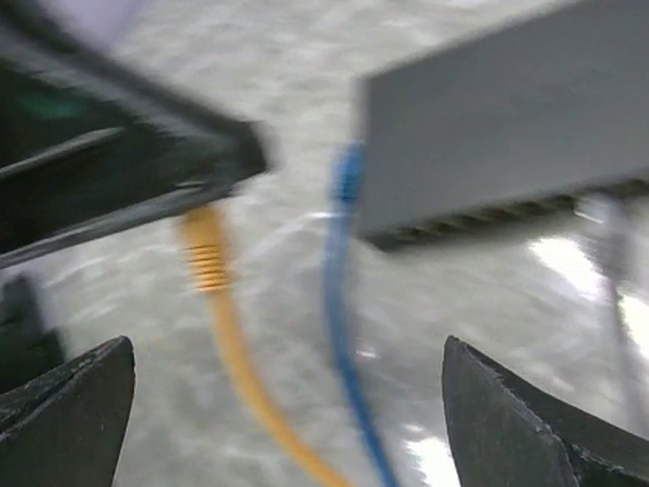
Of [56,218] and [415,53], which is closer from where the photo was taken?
[56,218]

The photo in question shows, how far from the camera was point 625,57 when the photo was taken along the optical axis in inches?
10.61

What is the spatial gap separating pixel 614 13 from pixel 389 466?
23.2 cm

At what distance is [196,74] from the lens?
497 mm

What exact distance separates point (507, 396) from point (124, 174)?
0.114 meters

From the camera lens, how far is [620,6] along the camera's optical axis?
0.280m

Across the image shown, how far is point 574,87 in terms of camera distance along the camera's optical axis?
27.8 centimetres

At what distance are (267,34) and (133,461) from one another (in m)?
0.318

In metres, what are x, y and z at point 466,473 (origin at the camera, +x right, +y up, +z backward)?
(0.029, -0.048, -0.124)

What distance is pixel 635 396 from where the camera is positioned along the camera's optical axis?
0.791 ft

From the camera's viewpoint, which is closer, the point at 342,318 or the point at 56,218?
the point at 56,218

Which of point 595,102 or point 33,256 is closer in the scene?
point 33,256

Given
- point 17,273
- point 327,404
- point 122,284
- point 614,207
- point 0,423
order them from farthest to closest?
1. point 17,273
2. point 122,284
3. point 327,404
4. point 614,207
5. point 0,423

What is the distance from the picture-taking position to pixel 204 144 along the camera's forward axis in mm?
156

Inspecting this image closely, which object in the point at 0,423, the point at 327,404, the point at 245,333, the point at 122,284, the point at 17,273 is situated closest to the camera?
the point at 0,423

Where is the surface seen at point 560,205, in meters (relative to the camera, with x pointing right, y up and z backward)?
(0.107, 0.017, -0.281)

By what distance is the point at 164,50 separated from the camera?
0.538 m

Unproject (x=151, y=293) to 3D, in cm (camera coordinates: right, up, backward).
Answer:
(-12.4, -3.6, -43.0)

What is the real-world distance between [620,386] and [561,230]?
0.246ft

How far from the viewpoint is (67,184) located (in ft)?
0.552

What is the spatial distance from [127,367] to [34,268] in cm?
44.3

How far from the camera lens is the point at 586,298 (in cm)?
26.6

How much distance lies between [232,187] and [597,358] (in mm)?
179
